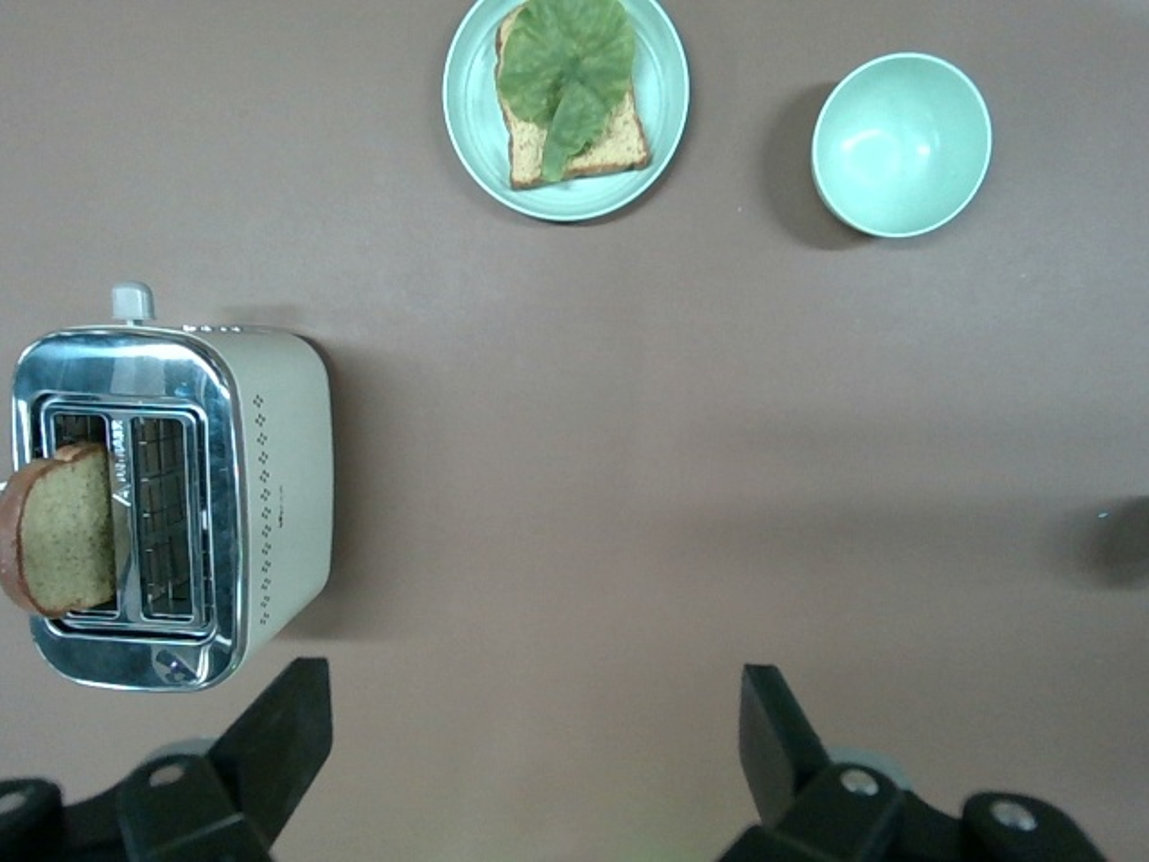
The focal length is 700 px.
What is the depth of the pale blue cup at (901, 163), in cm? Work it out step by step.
True span ≈ 13.4 cm
Edges: (901, 54), (901, 236)
Apparent span = 236 − 54 = 182 px
Depth = focal length × true span / apparent span = 700 × 13.4 / 182 = 51.5 cm
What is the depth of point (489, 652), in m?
0.654
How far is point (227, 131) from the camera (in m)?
0.591
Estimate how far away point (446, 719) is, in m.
0.665
